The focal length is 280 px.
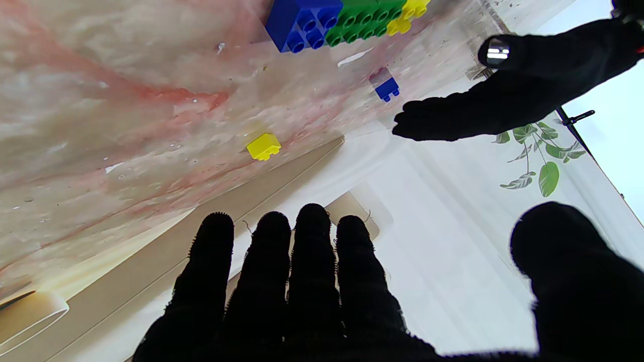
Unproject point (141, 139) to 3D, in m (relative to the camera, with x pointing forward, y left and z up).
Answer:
(0.203, 0.127, 0.030)

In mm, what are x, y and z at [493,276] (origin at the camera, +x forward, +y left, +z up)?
(669, -443, -237)

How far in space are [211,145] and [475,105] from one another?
0.831 feet

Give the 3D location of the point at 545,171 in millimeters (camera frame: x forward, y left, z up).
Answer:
(852, -727, 25)

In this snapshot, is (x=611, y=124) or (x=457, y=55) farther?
(x=611, y=124)

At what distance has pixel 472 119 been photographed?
0.802 ft

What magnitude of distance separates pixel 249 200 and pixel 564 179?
98.9 centimetres

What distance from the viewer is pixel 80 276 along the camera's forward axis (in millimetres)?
424

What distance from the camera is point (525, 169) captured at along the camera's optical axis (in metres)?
0.827

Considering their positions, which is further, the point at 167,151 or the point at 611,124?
the point at 611,124

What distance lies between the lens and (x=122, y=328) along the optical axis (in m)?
0.421

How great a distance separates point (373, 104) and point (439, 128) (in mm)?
251

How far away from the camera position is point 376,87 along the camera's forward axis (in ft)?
1.336

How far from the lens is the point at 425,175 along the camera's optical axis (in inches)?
27.97

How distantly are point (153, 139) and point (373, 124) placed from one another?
1.786 feet

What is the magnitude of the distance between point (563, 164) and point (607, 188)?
0.205 metres

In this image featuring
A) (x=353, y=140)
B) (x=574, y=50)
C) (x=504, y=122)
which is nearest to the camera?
(x=574, y=50)

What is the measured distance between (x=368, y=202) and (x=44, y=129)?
0.564 m

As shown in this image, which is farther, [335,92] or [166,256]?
[166,256]

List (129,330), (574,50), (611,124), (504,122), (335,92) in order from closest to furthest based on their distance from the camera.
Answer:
(574,50) → (504,122) → (335,92) → (129,330) → (611,124)

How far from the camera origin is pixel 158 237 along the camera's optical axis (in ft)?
1.559

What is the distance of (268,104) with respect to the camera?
26.6 cm

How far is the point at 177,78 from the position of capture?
6.49 inches
